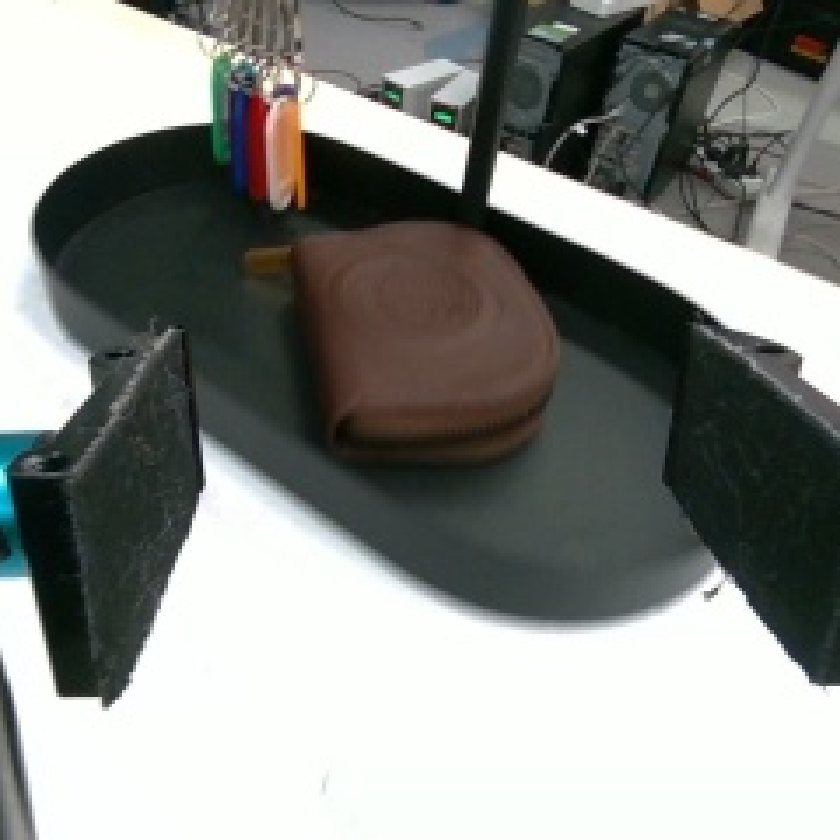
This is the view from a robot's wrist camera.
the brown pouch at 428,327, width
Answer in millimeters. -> About 84 mm across.
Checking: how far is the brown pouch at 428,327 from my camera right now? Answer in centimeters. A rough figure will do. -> 26 cm from the camera.
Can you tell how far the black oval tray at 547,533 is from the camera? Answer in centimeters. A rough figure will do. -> Around 24 cm.
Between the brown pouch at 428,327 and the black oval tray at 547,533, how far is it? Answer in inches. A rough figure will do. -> That's roughly 3 in.
